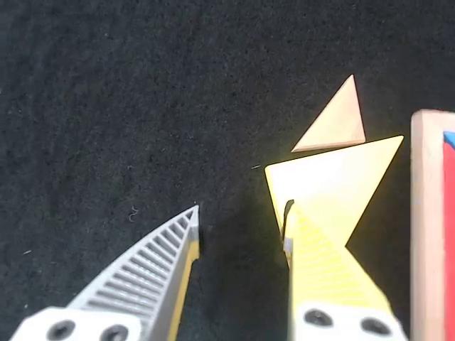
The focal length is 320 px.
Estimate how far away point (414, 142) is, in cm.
15.8
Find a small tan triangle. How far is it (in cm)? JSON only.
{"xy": [338, 121], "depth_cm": 16.0}
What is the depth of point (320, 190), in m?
0.147
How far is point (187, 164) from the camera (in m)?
0.153
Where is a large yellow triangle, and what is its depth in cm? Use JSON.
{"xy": [334, 181], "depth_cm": 14.9}
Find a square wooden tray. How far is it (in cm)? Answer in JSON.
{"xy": [426, 214], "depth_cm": 15.2}
